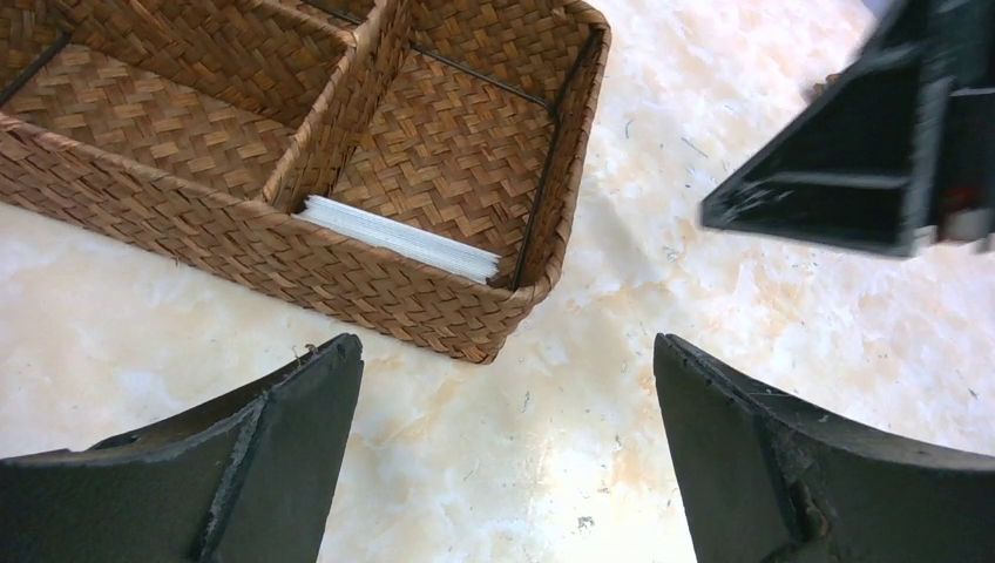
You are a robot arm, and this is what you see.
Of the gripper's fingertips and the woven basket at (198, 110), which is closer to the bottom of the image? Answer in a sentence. The gripper's fingertips are closer to the bottom edge than the woven basket at (198, 110).
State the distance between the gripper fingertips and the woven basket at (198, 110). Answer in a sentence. The distance separating the woven basket at (198, 110) from the fingertips is 22.1 centimetres.
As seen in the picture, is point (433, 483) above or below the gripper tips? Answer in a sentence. Point (433, 483) appears below the gripper tips in the picture.
